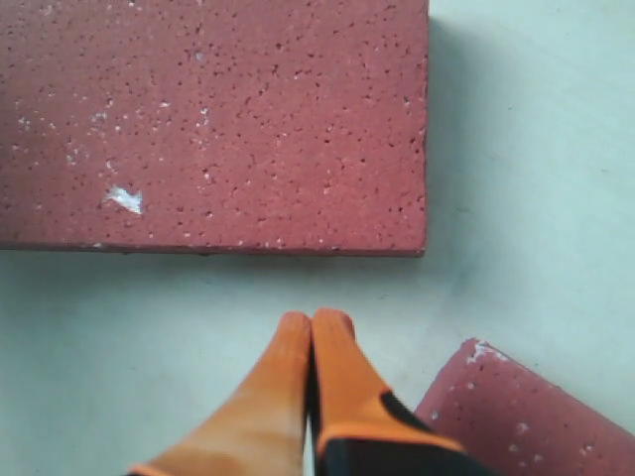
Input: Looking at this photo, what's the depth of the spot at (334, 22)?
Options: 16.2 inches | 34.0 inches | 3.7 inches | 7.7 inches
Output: 7.7 inches
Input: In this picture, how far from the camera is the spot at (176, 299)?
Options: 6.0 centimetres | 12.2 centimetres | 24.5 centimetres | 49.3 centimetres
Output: 24.5 centimetres
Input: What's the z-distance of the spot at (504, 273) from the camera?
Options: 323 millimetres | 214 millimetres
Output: 214 millimetres
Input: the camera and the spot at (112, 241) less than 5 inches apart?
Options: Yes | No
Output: No
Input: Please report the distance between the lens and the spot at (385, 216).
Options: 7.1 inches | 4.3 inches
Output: 7.1 inches
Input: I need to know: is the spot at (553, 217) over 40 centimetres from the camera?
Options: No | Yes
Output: No
